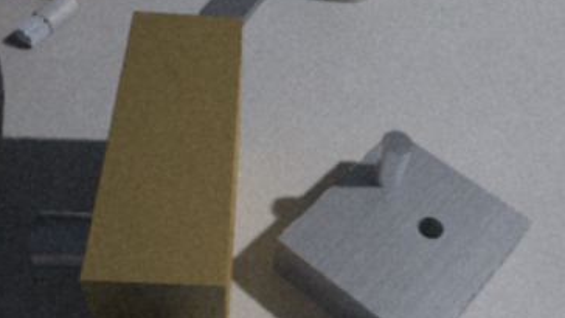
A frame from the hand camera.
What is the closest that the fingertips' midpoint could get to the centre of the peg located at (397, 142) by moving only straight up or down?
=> Approximately 0.168 m.
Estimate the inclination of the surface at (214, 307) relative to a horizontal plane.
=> Approximately 90 degrees.
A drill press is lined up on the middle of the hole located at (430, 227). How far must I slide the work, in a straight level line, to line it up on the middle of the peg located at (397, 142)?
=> Approximately 0.033 m.
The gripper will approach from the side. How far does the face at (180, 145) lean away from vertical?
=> Approximately 90 degrees.
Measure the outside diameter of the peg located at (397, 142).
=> Approximately 0.014 m.
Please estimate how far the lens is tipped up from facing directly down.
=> Approximately 39 degrees.
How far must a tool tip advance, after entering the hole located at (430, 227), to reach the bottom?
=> Approximately 0.013 m.
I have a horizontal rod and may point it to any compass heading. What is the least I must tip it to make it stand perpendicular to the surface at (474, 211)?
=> Approximately 90 degrees.
